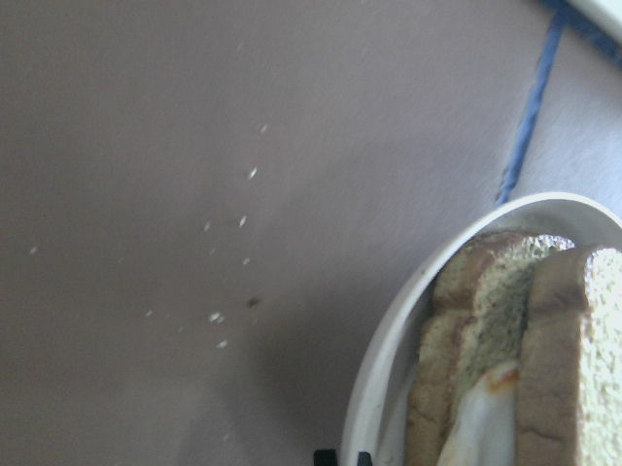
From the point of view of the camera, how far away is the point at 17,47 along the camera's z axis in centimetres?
15.3

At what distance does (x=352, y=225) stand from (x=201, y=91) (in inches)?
3.34

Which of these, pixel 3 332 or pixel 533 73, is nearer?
pixel 3 332

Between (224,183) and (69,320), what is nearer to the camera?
(69,320)

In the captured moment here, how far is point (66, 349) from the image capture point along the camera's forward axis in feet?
0.53

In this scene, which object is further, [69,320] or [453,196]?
[453,196]

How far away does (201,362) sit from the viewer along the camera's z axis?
18.0 cm

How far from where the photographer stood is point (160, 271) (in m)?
0.17

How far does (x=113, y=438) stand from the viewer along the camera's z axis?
168 millimetres

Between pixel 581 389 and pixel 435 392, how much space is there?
0.147ft

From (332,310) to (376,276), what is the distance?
0.03 m

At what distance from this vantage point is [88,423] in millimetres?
165

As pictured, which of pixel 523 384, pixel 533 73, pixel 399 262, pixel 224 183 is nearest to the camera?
pixel 523 384

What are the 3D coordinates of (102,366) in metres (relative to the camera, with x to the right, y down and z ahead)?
(-0.077, 0.048, 0.166)

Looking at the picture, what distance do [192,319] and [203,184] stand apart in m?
0.05

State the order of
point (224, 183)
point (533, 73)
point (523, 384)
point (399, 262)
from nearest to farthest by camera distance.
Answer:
point (523, 384) < point (224, 183) < point (399, 262) < point (533, 73)

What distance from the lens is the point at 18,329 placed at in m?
0.16

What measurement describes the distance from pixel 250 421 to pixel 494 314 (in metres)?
0.11

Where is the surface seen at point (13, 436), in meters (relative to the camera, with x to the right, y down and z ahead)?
(-0.104, 0.070, 0.156)

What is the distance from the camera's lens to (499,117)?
0.24 metres

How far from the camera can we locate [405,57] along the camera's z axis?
0.21 meters

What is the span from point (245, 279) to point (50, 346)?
0.241 ft

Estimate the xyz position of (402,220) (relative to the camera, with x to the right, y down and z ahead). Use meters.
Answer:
(0.043, -0.007, 0.215)
